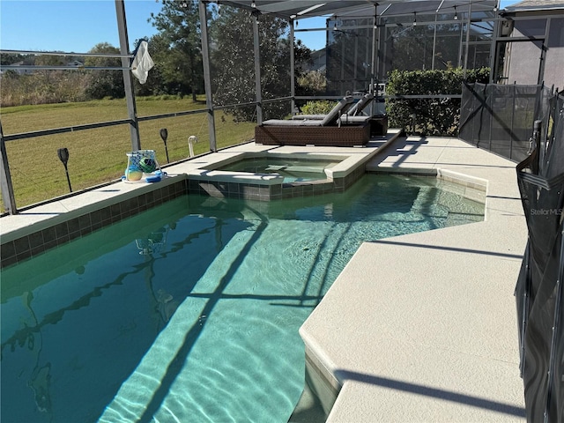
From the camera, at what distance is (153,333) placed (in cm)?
339

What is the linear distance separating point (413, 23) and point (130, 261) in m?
11.3

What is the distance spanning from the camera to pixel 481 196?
6.61m

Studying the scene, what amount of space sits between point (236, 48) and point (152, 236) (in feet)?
27.5

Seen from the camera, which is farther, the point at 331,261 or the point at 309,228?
the point at 309,228

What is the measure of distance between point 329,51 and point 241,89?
333 centimetres

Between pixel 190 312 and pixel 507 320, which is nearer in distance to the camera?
pixel 507 320

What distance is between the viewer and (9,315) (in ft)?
12.5

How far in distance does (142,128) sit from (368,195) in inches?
470

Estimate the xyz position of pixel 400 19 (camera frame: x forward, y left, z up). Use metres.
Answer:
(13.33, -3.33, 5.39)

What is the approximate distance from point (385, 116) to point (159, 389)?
923 centimetres

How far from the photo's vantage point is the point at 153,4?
1503cm

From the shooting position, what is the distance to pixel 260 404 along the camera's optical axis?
102 inches

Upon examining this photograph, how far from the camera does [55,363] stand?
10.2ft

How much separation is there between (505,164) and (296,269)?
5180 millimetres

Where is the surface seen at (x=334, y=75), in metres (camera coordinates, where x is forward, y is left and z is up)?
(14.61, -1.62, 4.20)

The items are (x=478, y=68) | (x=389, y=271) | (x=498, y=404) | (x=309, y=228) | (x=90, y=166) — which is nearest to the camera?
(x=498, y=404)

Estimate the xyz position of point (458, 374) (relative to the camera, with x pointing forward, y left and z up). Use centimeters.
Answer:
(235, -88, -81)

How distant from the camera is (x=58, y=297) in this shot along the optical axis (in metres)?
4.09

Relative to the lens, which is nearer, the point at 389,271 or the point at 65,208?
the point at 389,271

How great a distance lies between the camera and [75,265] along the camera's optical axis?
4734mm

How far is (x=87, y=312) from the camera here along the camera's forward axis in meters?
3.79

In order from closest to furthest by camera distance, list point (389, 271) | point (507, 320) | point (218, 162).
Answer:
point (507, 320) → point (389, 271) → point (218, 162)
